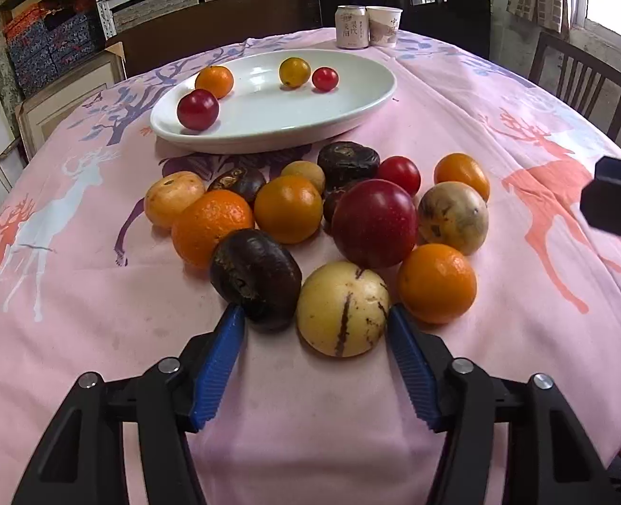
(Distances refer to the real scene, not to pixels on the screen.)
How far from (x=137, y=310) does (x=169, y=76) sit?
1.749ft

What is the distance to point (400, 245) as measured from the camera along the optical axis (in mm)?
116

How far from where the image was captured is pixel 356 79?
291 mm

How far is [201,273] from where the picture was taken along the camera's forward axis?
0.157 metres

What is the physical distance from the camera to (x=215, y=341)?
90 mm

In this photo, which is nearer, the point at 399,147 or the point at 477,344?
the point at 477,344

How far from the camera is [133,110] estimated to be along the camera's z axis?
0.359 m

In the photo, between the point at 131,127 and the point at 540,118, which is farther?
the point at 131,127

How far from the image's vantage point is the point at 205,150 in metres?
0.207

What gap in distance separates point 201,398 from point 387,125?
257 mm

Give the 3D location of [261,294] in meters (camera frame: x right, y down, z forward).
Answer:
(-0.019, 0.016, 0.112)

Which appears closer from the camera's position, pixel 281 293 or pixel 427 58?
pixel 281 293

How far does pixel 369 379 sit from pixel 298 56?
0.391 metres

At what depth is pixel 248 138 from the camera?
0.185 m

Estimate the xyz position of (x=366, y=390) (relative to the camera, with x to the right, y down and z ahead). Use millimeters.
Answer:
(23, 57, 110)

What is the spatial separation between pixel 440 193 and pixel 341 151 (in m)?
0.080

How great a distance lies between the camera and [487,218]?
13.3 centimetres

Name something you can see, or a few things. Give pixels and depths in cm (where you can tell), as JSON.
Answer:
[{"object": "large red fruit", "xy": [373, 222], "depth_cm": 11.3}, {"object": "dark fruit", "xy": [336, 198]}, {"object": "can", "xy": [352, 26], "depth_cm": 42.0}]
